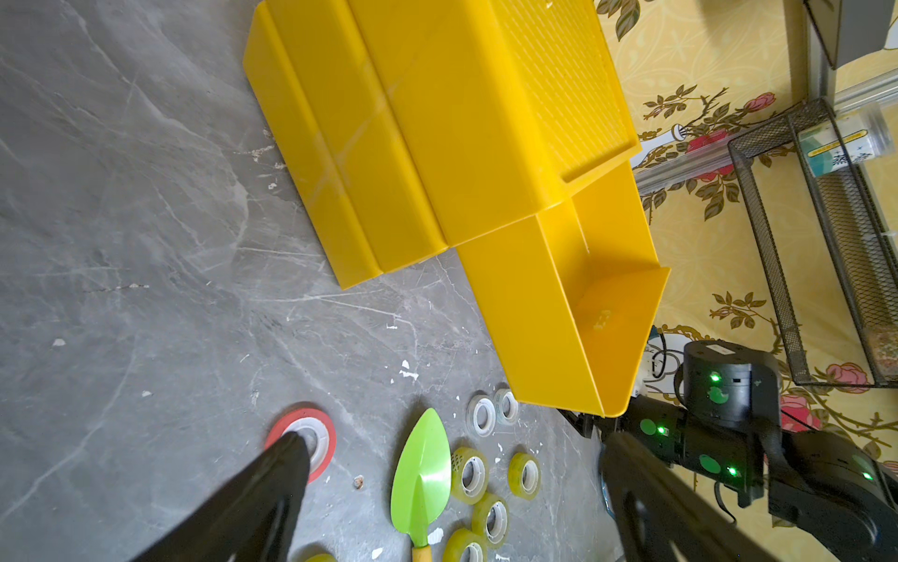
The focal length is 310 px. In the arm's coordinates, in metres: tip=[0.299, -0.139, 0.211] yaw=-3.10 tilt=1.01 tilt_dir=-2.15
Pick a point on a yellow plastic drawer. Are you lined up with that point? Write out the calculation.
Yellow plastic drawer: pixel (559, 309)
Spot straight below the gripper: (269, 406)
Gap right in the picture ≈ 0.073 m
Gap up in the picture ≈ 0.049 m
Picture right, in the arm's axes = (cos(yaw), sin(yaw)) = (cos(-3.10), sin(-3.10)) = (-0.999, -0.042)
Picture up, in the arm's axes = (-sin(yaw), cos(yaw)) = (0.042, -0.999)
Move = gap right × picture right + gap up × picture up = 0.073 × (-0.999, -0.042) + 0.049 × (0.042, -0.999) = (-0.071, -0.052) m
Goal = tip + move = (0.299, -0.139) + (-0.071, -0.052) = (0.228, -0.191) m
Distance to move = √((-0.071)² + (-0.052)²) = 0.088 m
Lined up (within 0.02 m)? 0.088 ≥ 0.02, so no
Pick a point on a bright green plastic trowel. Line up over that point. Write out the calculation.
Bright green plastic trowel: pixel (422, 481)
Spot straight below the gripper: (269, 406)
Gap right in the picture ≈ 0.147 m
Gap up in the picture ≈ -0.074 m
Picture right, in the arm's axes = (cos(yaw), sin(yaw)) = (cos(-3.10), sin(-3.10)) = (-0.999, -0.042)
Picture up, in the arm's axes = (-sin(yaw), cos(yaw)) = (0.042, -0.999)
Move = gap right × picture right + gap up × picture up = 0.147 × (-0.999, -0.042) + (-0.074) × (0.042, -0.999) = (-0.150, 0.068) m
Goal = tip + move = (0.299, -0.139) + (-0.150, 0.068) = (0.149, -0.071) m
Distance to move = √((-0.150)² + 0.068²) = 0.165 m
Lined up before the move (within 0.02 m)? 0.165 ≥ 0.02, so no
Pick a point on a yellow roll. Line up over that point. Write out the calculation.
Yellow roll: pixel (525, 473)
Spot straight below the gripper: (269, 406)
Gap right in the picture ≈ 0.317 m
Gap up in the picture ≈ -0.097 m
Picture right, in the arm's axes = (cos(yaw), sin(yaw)) = (cos(-3.10), sin(-3.10)) = (-0.999, -0.042)
Picture up, in the arm's axes = (-sin(yaw), cos(yaw)) = (0.042, -0.999)
Move = gap right × picture right + gap up × picture up = 0.317 × (-0.999, -0.042) + (-0.097) × (0.042, -0.999) = (-0.321, 0.084) m
Goal = tip + move = (0.299, -0.139) + (-0.321, 0.084) = (-0.022, -0.055) m
Distance to move = √((-0.321)² + 0.084²) = 0.332 m
Lined up before the move (within 0.02 m)? 0.332 ≥ 0.02, so no
